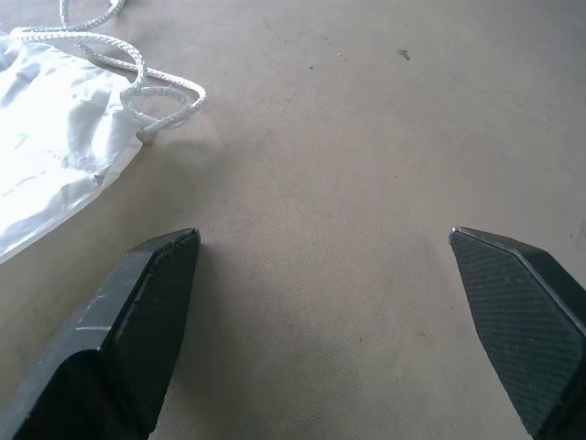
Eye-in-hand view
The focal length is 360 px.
Input: I'd like the distance from the camera to the spot at pixel [374, 418]. (Unit: inches) A rough figure will do. Number only.
Output: 4
Input: I'd like the distance from the camera to the spot at pixel [386, 61]. (Unit: inches) A rough figure will do. Number only.
Output: 8
Input: I'd like the distance from the camera to the spot at pixel [188, 28]. (Unit: inches) A rough figure will do. Number only.
Output: 7
